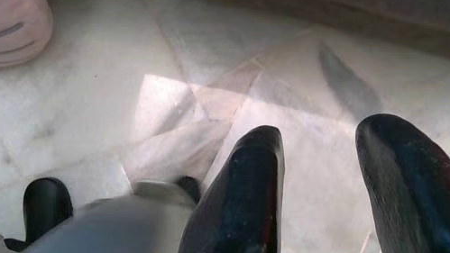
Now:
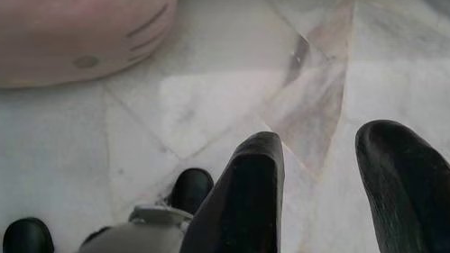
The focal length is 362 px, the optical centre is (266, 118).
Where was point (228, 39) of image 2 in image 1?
[114, 71]
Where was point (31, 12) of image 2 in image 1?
out of view
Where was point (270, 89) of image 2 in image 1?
[140, 133]
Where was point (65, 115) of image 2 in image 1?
out of view
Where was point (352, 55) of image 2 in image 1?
[236, 123]
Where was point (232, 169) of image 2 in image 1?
on the gripper
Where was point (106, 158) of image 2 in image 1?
out of view
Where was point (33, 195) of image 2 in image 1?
out of view
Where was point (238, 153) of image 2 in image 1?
on the gripper
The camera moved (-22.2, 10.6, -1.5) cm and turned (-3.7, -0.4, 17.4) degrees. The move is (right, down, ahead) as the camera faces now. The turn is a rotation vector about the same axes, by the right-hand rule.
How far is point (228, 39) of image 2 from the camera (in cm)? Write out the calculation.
In image 1: (114, 71)
Lens distortion: small
Corrected for the turn = (114, 71) rotated by (3.7, 0.4, -17.4) degrees = (105, 95)
Shift in x = 105 - 228 = -123 px
Pixels from centre = 105 - 266 = -161 px
Depth = (focal length · move right - pixels from centre · move ahead) / shift = (362 · (-22.2) - (-161) · (-1.5)) / (-123) = (-8036.4 - 241.5) / (-123) = -8277.9 / (-123) = 67.3 cm
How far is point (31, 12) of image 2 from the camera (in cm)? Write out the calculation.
In image 1: out of view, so can't triangulate
Depth by eye ≈ 42.0 cm
